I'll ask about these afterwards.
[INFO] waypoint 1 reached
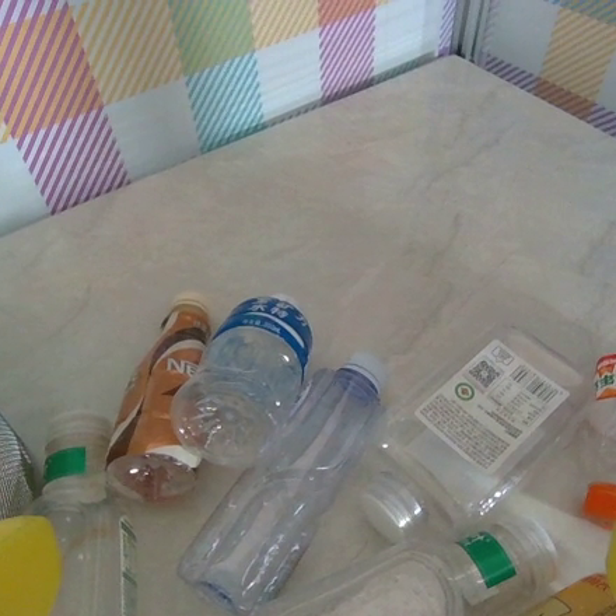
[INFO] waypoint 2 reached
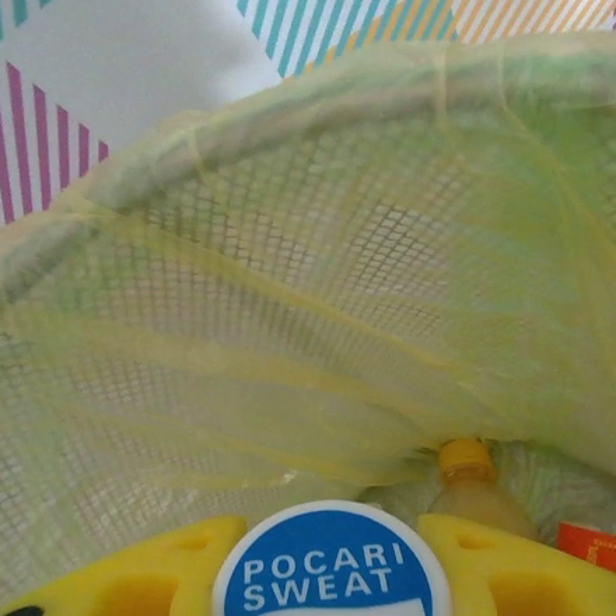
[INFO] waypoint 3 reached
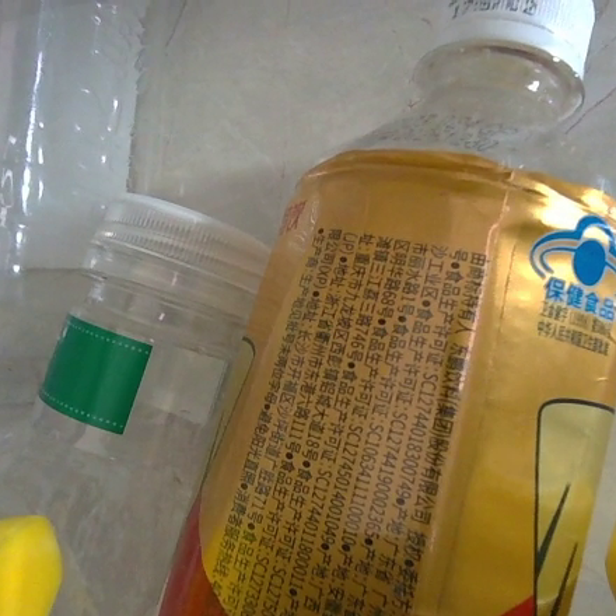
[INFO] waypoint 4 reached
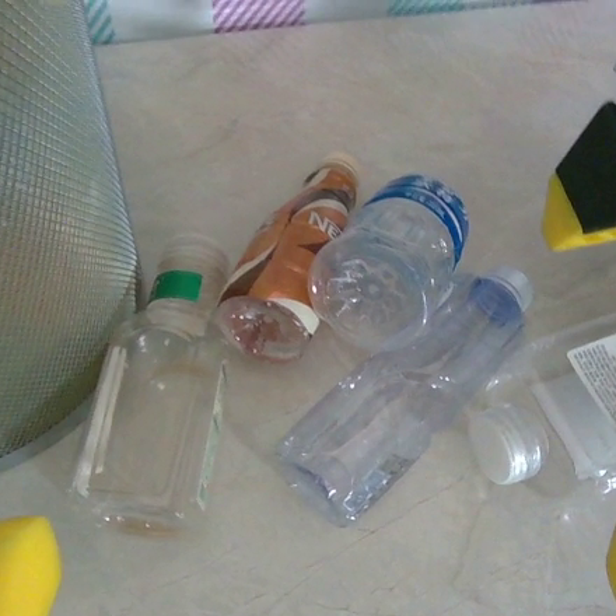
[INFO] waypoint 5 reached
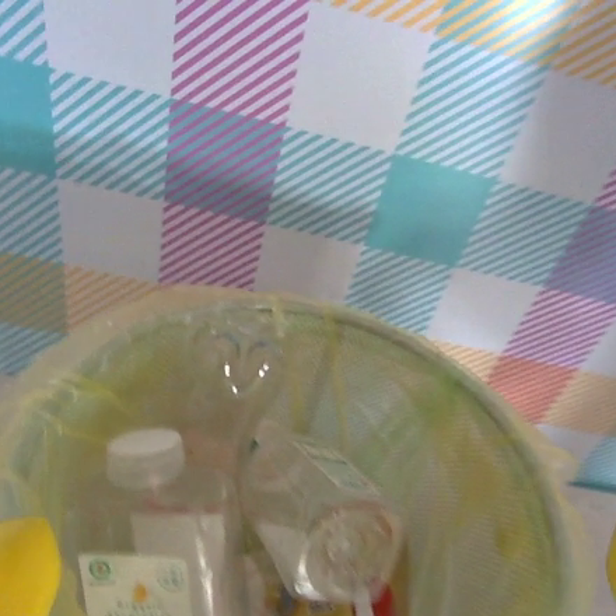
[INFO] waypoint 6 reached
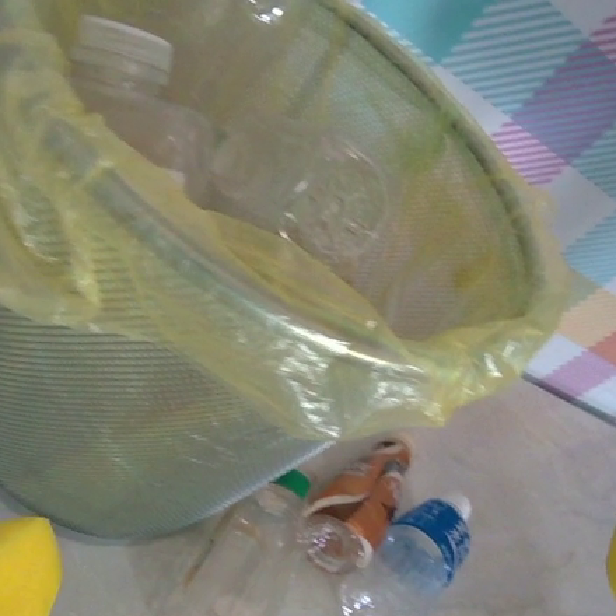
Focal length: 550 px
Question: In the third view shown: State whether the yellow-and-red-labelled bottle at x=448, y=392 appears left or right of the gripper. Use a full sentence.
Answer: Measured against the claw, the yellow-and-red-labelled bottle at x=448, y=392 lies right.

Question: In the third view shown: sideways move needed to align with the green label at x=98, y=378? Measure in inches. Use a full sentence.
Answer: The horizontal offset in the image from the tool tip to the green label at x=98, y=378 is 1.8 inches left.

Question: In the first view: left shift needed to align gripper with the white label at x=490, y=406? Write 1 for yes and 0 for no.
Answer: 0

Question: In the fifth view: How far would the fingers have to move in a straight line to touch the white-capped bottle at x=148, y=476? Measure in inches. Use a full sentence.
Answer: The white-capped bottle at x=148, y=476 lies roughly 8.5 inches from the fingertips.

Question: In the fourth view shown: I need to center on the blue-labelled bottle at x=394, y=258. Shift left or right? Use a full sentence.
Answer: Relative to the end effector, the blue-labelled bottle at x=394, y=258 falls on the right.

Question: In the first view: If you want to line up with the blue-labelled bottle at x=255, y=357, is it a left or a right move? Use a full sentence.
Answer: Relative to the end effector, the blue-labelled bottle at x=255, y=357 falls on the left.

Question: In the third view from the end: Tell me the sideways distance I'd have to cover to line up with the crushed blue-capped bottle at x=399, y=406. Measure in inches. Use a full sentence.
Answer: The left/right gap between the gripper fingers and the crushed blue-capped bottle at x=399, y=406 measures 1.7 inches right.

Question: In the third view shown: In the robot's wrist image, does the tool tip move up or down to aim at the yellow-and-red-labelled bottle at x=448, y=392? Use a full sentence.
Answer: For the jaws to point directly at the yellow-and-red-labelled bottle at x=448, y=392, the camera frame direction is up.

